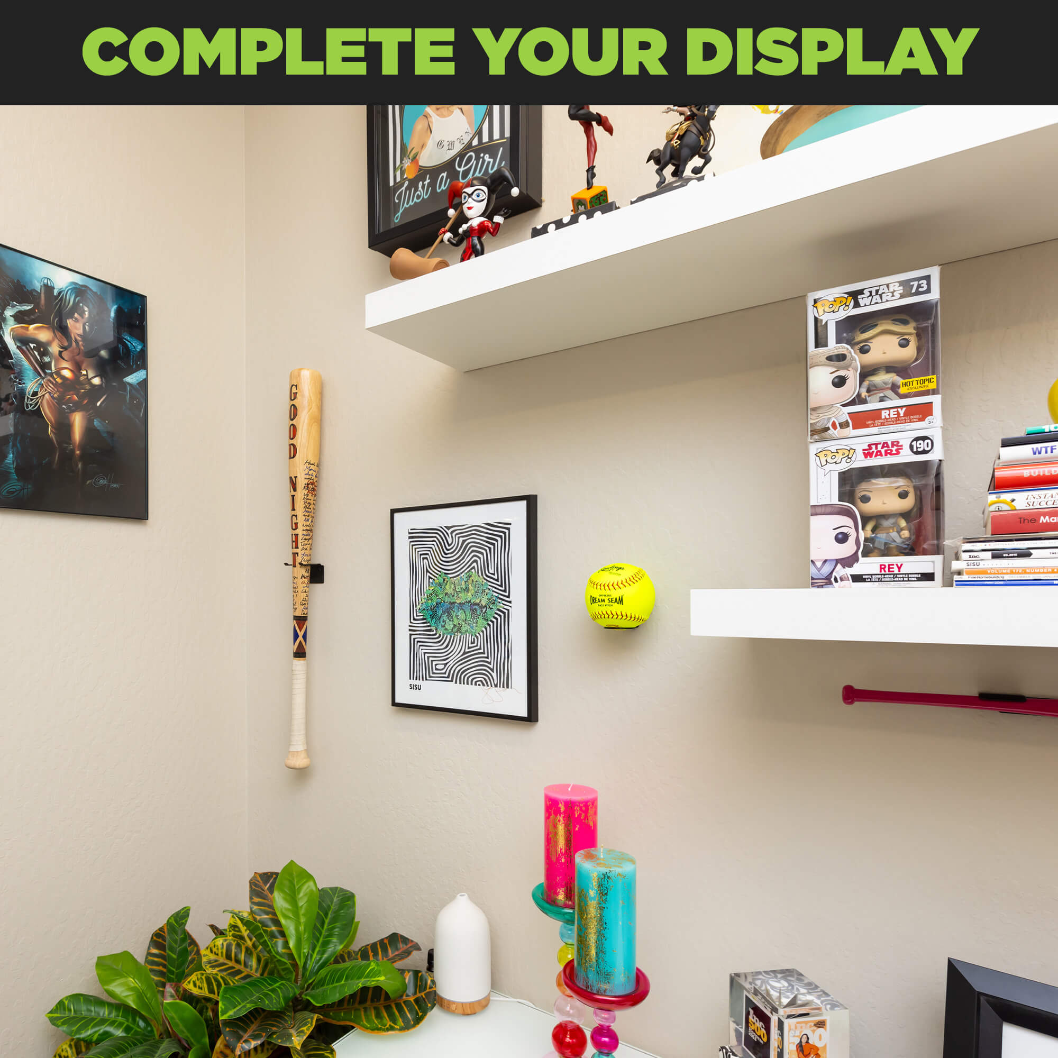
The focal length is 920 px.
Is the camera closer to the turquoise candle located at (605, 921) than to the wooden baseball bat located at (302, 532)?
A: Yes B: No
A
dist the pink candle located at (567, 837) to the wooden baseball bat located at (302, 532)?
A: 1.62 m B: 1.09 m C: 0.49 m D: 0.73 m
D
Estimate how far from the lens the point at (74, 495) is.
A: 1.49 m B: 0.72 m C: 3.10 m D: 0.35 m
A
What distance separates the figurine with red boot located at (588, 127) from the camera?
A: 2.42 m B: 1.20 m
B
